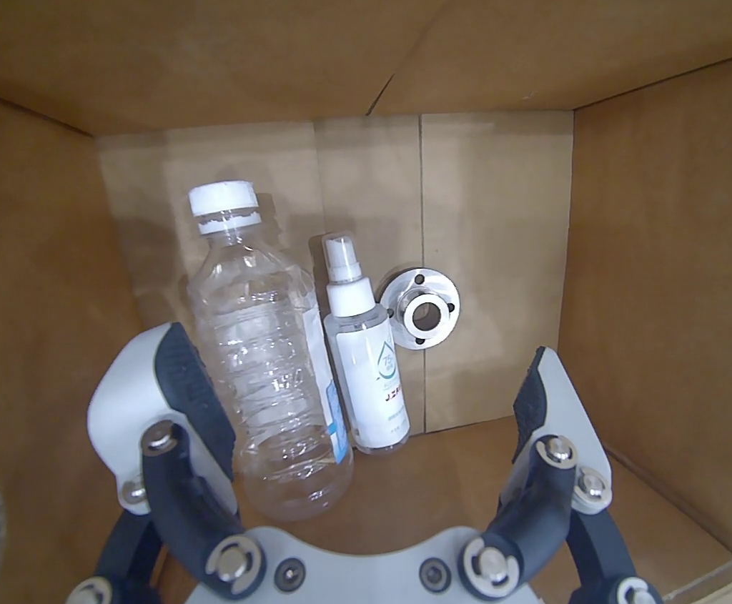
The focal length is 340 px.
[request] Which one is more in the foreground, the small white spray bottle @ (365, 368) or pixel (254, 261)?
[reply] Pixel (254, 261) is closest.
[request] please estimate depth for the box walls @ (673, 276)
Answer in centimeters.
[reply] About 17.7 centimeters from the camera.
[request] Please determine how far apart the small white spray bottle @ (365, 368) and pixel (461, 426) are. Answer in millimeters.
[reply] 121 millimeters
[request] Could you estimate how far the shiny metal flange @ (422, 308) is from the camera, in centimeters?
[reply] Estimated at 23.2 centimeters.
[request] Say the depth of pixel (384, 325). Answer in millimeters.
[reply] Around 203 millimeters.
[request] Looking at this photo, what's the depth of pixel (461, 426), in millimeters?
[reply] The depth is 270 millimeters.
